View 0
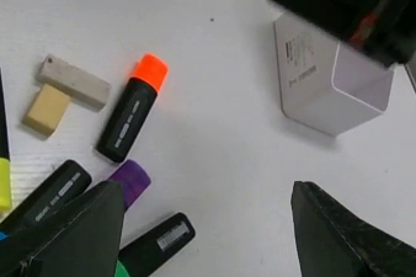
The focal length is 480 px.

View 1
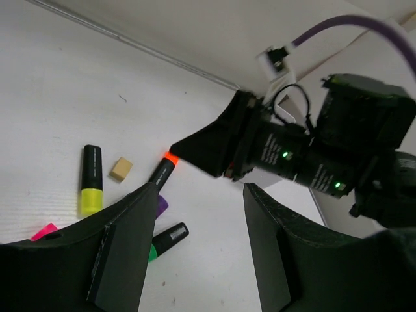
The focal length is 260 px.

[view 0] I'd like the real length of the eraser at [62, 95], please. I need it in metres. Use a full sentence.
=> The estimate for the length of the eraser at [62, 95] is 0.036 m.
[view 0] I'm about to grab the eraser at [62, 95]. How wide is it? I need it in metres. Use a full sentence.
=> The breadth of the eraser at [62, 95] is about 0.023 m.
